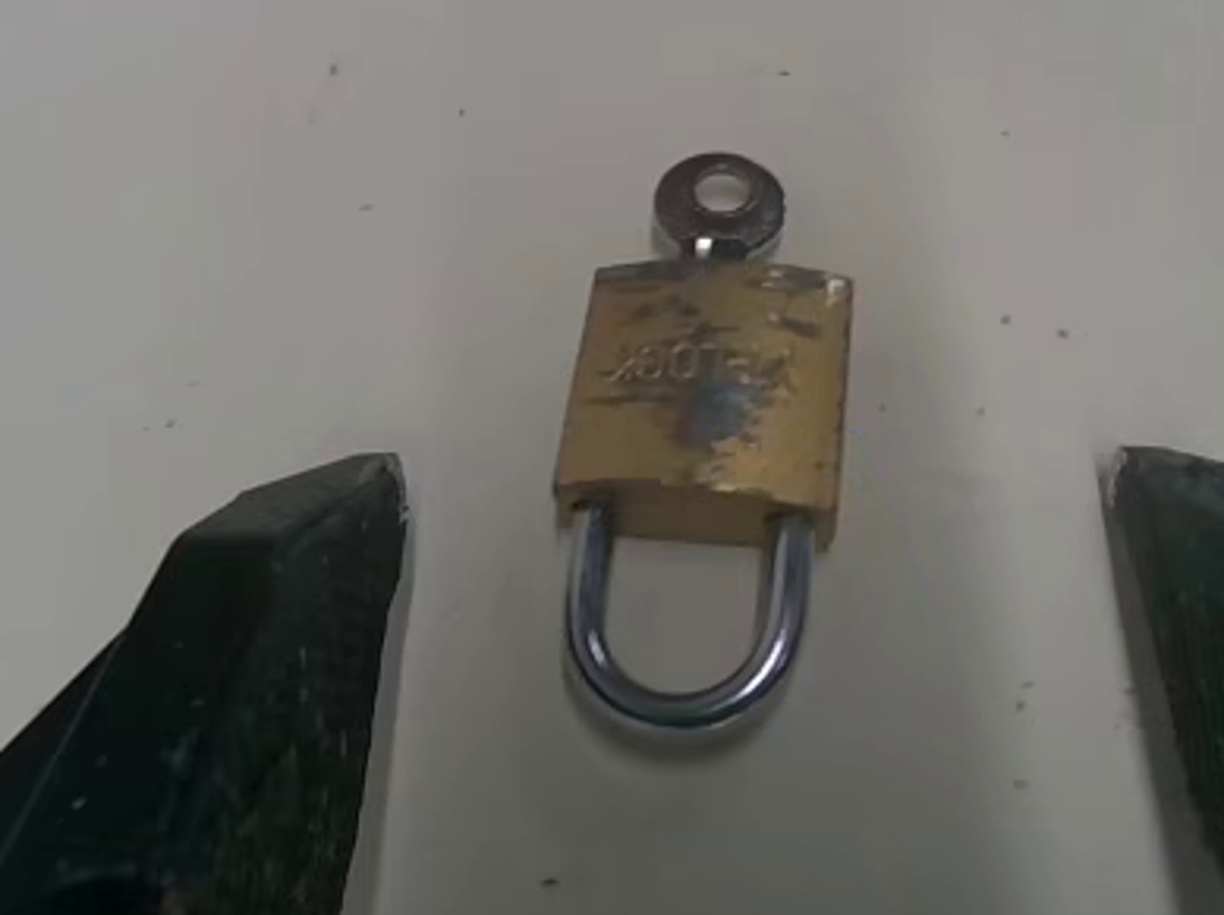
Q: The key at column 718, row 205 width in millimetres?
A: 12 mm
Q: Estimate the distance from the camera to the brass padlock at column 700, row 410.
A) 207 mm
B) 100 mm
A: B
